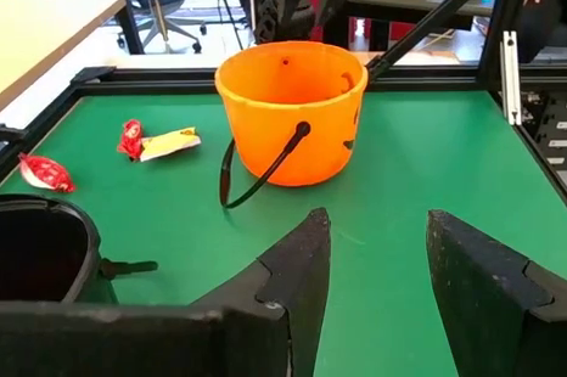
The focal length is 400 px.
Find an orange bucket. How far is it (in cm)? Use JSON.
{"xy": [292, 83], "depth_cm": 56.0}
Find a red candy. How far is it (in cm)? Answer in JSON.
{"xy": [43, 172], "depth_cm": 49.7}
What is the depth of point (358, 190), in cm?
50.1
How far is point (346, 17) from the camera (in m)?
1.01
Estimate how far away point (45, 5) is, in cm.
101.5
